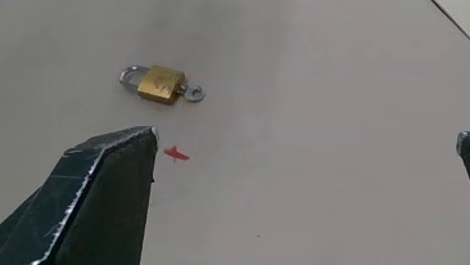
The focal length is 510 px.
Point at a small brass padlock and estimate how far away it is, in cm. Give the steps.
Location: (161, 85)
Edges: (121, 74), (203, 95)
Size in pixels = sqrt((203 - 121)^2 + (95 - 74)^2) = 85 px
Real size ≈ 5.7 cm
Depth = focal length * real size / size in pixels = 510 * 5.7 / 85 = 34.2 cm
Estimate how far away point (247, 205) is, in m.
0.272
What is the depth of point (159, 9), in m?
0.367
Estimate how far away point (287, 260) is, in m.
0.252
